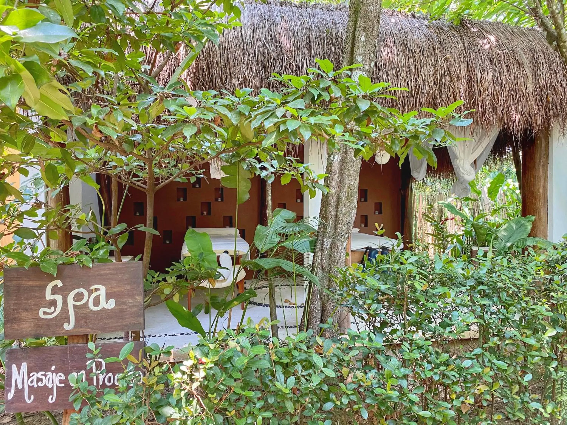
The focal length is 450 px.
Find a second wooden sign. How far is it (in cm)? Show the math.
Position in the image: (54, 373)
Opposite edges: (5, 387), (139, 353)
Apparent size = sqrt((139 - 5)**2 + (387 - 353)**2) = 138 px
Actual size ~ 58.6 cm
Depth = focal length * actual size / apparent size = 450 * 58.6 / 138 = 191.1 cm
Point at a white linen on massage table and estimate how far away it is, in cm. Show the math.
Position in the image: (223, 241)
Opposite edges: (183, 242), (249, 245)
Apparent size = sqrt((249 - 183)**2 + (245 - 242)**2) = 66 px
Actual size ~ 72.5 cm
Depth = focal length * actual size / apparent size = 450 * 72.5 / 66 = 494.3 cm
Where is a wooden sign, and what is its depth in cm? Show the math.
Position in the image: (73, 300)
Opposite edges: (4, 306), (142, 294)
Apparent size = sqrt((142 - 4)**2 + (306 - 294)**2) = 139 px
Actual size ~ 59.6 cm
Depth = focal length * actual size / apparent size = 450 * 59.6 / 139 = 192.9 cm
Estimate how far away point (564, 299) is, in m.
2.466
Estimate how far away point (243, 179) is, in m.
2.449
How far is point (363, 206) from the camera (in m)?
7.210
